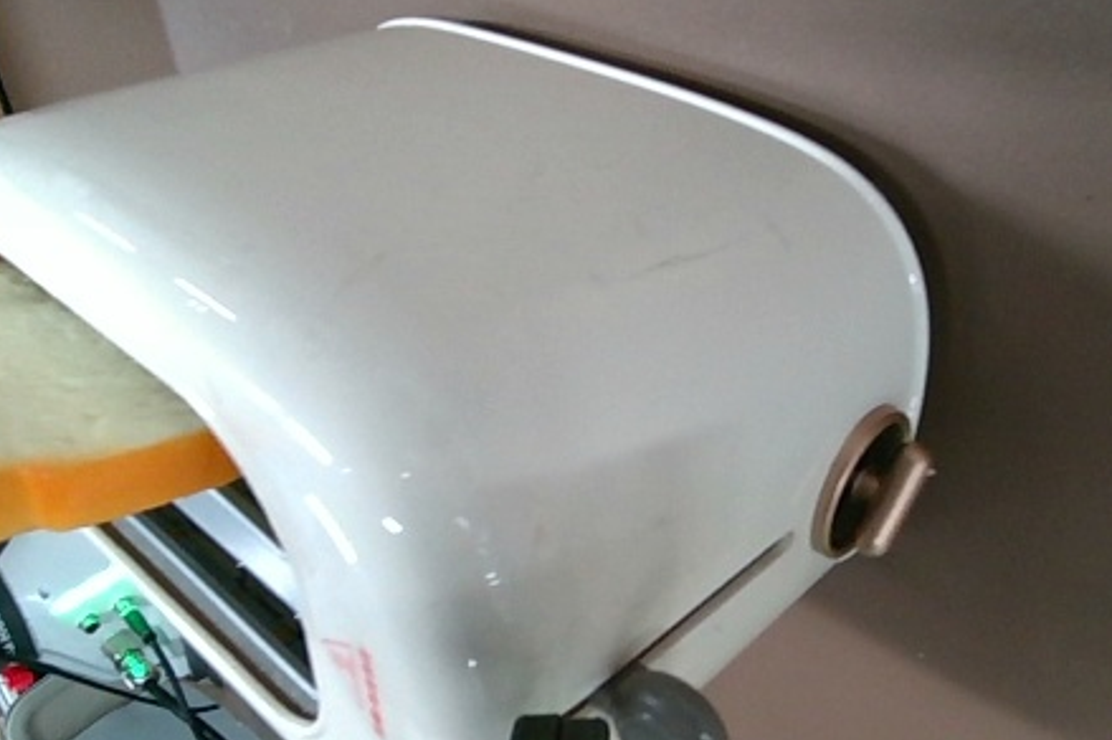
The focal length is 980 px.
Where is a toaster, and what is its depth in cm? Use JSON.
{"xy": [550, 340], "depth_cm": 17.0}
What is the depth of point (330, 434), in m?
0.155
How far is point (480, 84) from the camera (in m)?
0.255
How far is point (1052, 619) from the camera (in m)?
0.266
